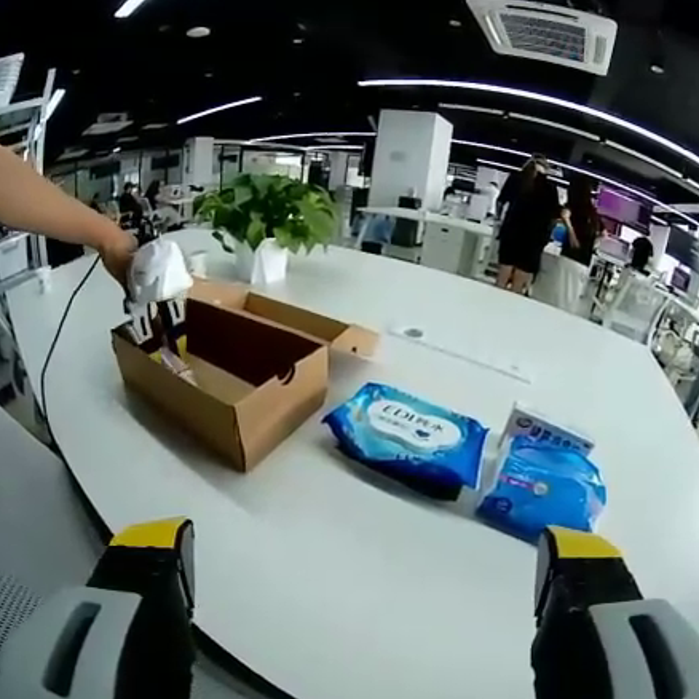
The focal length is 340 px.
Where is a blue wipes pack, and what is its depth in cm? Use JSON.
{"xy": [428, 446], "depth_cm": 33.6}
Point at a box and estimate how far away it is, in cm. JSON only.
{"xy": [259, 369], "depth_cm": 47.2}
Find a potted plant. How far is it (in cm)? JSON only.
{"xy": [265, 217], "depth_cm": 73.6}
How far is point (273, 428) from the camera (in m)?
0.354
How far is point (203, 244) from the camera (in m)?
1.292
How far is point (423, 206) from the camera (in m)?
4.847
